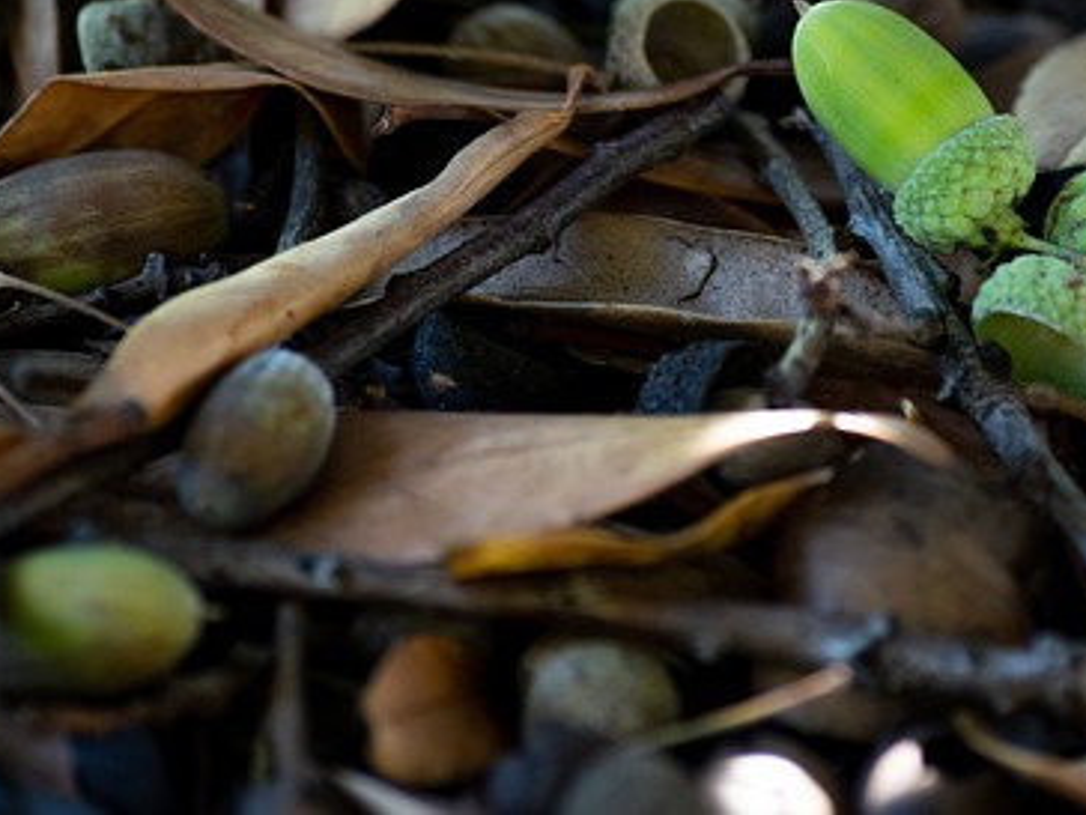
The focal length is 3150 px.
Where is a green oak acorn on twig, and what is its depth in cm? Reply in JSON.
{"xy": [983, 180], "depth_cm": 23.4}
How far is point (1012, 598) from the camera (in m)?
0.22
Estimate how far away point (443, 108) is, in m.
0.25
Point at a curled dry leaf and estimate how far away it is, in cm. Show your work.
Pixel: (526, 470)
Edge pixels: (270, 529), (932, 434)
Apparent size = √((932 - 270)² + (529 - 434)²) = 669 px
True size ≈ 4.7 cm
Depth = focal length × true size / apparent size = 3150 × 4.7 / 669 = 22.1 cm
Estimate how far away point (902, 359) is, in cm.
23.7
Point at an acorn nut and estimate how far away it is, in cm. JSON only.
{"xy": [73, 225], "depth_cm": 24.4}
